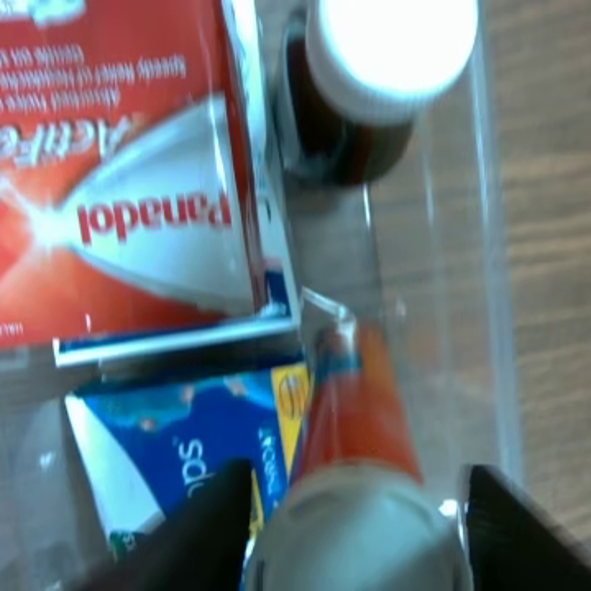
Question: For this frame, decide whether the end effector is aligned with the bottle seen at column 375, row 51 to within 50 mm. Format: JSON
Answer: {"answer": false}

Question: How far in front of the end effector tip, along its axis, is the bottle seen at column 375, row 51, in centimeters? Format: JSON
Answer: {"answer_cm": 3.5}

